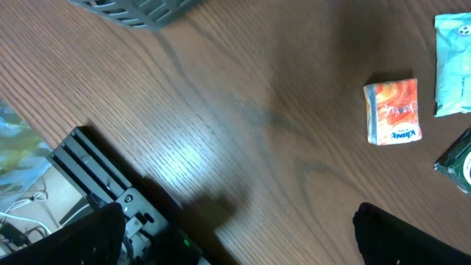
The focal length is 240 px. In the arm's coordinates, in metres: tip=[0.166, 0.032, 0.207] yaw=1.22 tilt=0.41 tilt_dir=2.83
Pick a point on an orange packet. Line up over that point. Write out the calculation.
Orange packet: at (391, 96)
Spot straight below the gripper: (238, 150)
Error right in the picture ≈ 0.175 m
Error up in the picture ≈ 0.069 m
Picture right, in the arm's axes = (cos(yaw), sin(yaw)) = (cos(1.22), sin(1.22)) = (0.344, 0.939)
Picture up, in the arm's axes = (-sin(yaw), cos(yaw)) = (-0.939, 0.344)
Move = error right · picture right + error up · picture up = 0.175 · (0.344, 0.939) + 0.069 · (-0.939, 0.344) = (-0.005, 0.188) m
Goal = tip + move = (0.166, 0.032) + (-0.005, 0.188) = (0.161, 0.220) m
Distance to move = √((-0.005)² + 0.188²) = 0.188 m
Lined up before moving (within 0.02 m)? 0.188 ≥ 0.02, so no
